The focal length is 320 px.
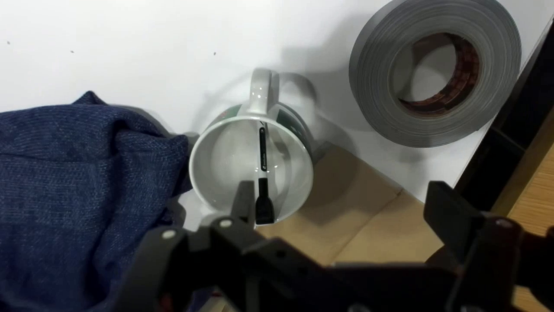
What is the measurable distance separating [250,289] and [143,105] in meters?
0.323

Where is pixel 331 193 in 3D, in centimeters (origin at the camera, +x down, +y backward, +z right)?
(4.7, -41.1, 6.7)

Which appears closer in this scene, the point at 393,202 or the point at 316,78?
the point at 316,78

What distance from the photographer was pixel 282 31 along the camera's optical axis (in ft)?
1.072

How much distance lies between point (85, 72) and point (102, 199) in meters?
0.142

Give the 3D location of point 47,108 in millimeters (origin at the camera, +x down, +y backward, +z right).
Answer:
(-53, -344, -252)

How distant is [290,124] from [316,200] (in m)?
0.148

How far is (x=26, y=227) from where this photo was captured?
355mm

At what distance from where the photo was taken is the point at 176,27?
1.077ft

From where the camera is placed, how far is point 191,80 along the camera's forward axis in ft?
1.156

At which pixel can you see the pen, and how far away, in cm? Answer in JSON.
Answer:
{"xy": [263, 149], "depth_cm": 34.9}

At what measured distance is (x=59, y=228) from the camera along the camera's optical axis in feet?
1.168

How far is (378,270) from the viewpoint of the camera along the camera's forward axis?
9.4 centimetres

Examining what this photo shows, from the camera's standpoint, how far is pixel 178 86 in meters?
0.356

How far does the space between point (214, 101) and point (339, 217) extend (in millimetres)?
222

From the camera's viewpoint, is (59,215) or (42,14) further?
(59,215)

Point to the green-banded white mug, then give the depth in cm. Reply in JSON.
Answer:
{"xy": [227, 160], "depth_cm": 37.0}

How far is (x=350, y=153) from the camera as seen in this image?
0.385 m

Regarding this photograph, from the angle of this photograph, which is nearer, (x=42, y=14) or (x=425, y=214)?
(x=425, y=214)
